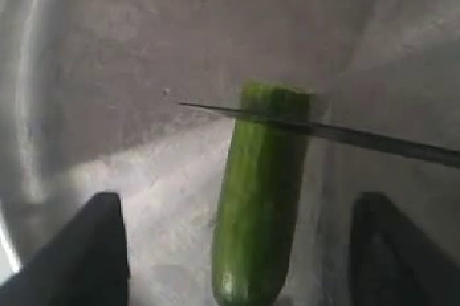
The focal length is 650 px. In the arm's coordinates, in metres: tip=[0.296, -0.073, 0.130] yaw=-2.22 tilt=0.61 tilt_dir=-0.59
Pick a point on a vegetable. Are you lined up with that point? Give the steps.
Vegetable: pixel (259, 200)
Where the gripper would land if it went straight down: (246, 238)
Gap right in the picture ≈ 0.004 m
Gap up in the picture ≈ 0.012 m
Picture right, in the arm's axes = (cos(yaw), sin(yaw)) = (cos(-2.22), sin(-2.22)) = (-0.605, -0.797)
Picture up, in the arm's axes = (-sin(yaw), cos(yaw)) = (0.797, -0.605)
Move = gap right * picture right + gap up * picture up = 0.004 * (-0.605, -0.797) + 0.012 * (0.797, -0.605) = (0.007, -0.010) m
New position = tip + move = (0.296, -0.073) + (0.007, -0.010) = (0.303, -0.083) m
Length of the move = sqrt(0.007^2 + (-0.010)^2) = 0.012 m
Lined up (within 0.02 m)? 0.012 < 0.02, so yes
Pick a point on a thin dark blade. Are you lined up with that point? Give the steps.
Thin dark blade: pixel (404, 149)
Where the gripper would land if it went straight down: (246, 238)
Gap right in the picture ≈ 0.056 m
Gap up in the picture ≈ 0.032 m
Picture right, in the arm's axes = (cos(yaw), sin(yaw)) = (cos(-2.22), sin(-2.22)) = (-0.605, -0.797)
Picture up, in the arm's axes = (-sin(yaw), cos(yaw)) = (0.797, -0.605)
Move = gap right * picture right + gap up * picture up = 0.056 * (-0.605, -0.797) + 0.032 * (0.797, -0.605) = (-0.008, -0.064) m
New position = tip + move = (0.296, -0.073) + (-0.008, -0.064) = (0.288, -0.137) m
Length of the move = sqrt((-0.008)^2 + (-0.064)^2) = 0.064 m
Lined up (within 0.02 m)? 0.064 >= 0.02, so no
